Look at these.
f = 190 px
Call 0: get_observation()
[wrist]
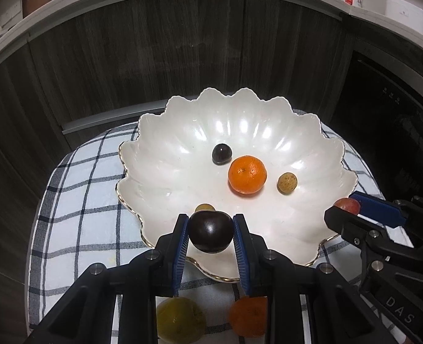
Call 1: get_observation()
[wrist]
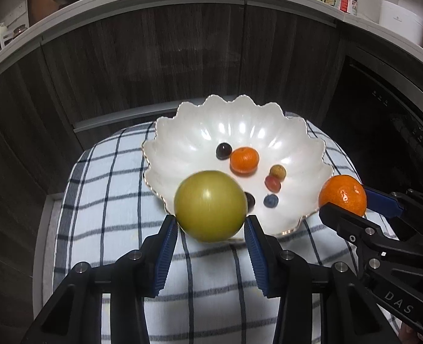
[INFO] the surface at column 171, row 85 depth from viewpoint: 51.8 centimetres
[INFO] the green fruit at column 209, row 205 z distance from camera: 9.7 centimetres
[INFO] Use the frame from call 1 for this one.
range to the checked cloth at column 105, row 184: 29.2 centimetres
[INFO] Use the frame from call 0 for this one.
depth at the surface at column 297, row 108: 61.5 centimetres
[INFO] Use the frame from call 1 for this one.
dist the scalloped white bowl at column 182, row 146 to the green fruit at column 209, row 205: 24.4 centimetres
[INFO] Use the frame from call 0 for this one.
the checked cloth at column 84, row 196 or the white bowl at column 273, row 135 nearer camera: the checked cloth
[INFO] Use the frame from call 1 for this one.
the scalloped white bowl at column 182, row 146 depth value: 32.7 centimetres
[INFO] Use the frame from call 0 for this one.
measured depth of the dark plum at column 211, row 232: 10.5 centimetres
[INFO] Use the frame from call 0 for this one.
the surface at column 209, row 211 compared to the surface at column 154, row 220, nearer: the surface at column 209, row 211
